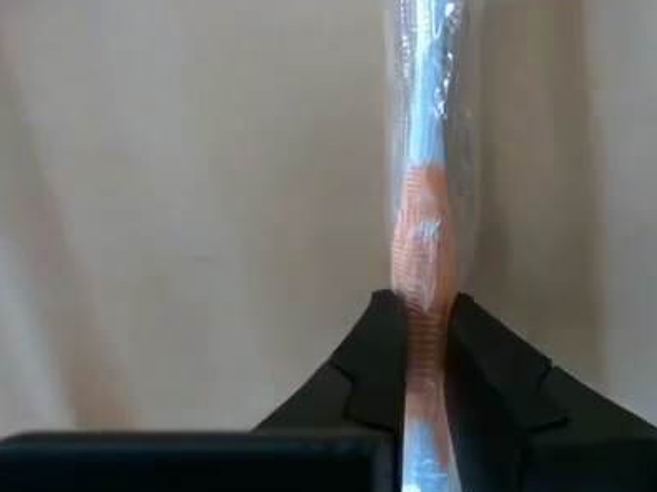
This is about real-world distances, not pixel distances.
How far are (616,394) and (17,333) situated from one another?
0.130m

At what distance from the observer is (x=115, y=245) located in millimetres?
117

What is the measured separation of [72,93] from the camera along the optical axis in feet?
0.374

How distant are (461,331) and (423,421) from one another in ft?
0.079

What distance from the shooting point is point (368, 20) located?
108 millimetres

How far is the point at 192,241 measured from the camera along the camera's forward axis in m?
0.116

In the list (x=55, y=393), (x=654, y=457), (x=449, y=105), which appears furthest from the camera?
(x=55, y=393)

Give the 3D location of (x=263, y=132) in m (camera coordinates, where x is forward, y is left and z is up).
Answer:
(0.112, 0.013, 0.024)

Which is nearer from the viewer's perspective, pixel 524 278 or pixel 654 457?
pixel 654 457

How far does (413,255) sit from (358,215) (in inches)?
0.72

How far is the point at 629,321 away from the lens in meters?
0.111

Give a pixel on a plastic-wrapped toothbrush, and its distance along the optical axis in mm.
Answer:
(421, 128), 99 mm

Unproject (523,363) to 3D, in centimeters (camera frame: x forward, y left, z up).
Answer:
(7.3, -2.7, -1.6)

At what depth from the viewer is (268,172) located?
0.113 m

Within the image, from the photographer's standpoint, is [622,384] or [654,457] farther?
[622,384]

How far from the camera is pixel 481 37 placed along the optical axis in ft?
0.346

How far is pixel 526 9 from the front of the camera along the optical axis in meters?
0.105

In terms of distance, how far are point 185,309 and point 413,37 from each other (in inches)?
2.86

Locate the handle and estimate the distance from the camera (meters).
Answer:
(421,270), 0.098 meters
